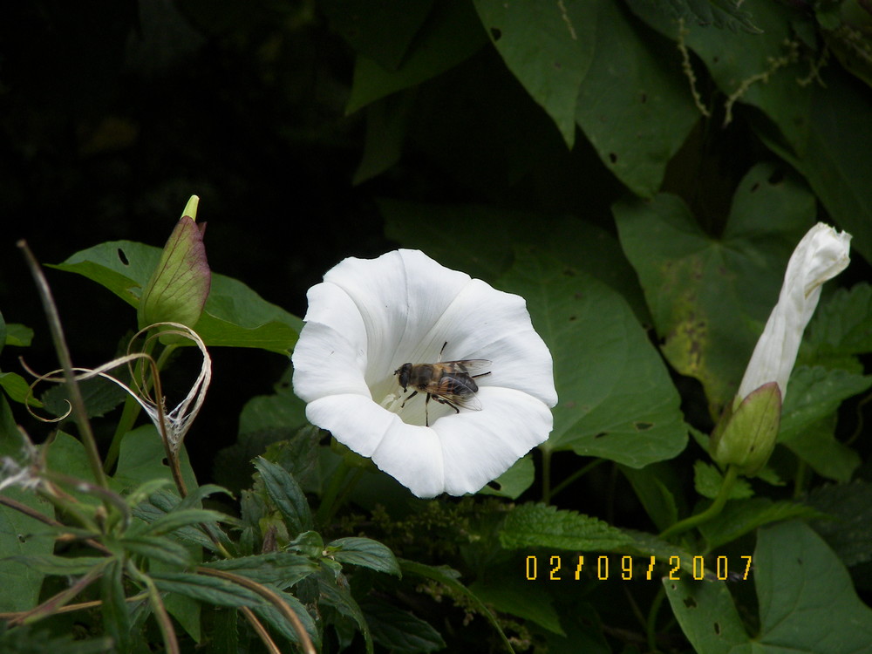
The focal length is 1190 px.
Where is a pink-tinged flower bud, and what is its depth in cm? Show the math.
Position in the image: (777, 353)
Opposite edges: (733, 463), (829, 226)
Size in pixels = √((829 − 733)² + (463 − 226)²) = 256 px
True size ≈ 5.2 cm
Depth = focal length × true size / size in pixels = 1190 × 5.2 / 256 = 24.2 cm
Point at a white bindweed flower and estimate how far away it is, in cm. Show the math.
Position in the image: (418, 333)
Opposite edges: (309, 299), (539, 443)
Size in pixels = √((539 − 309)² + (443 − 299)²) = 271 px
True size ≈ 4.9 cm
Depth = focal length × true size / size in pixels = 1190 × 4.9 / 271 = 21.5 cm
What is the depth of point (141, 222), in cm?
35.7
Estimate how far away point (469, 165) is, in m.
0.328
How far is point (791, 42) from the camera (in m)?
0.302
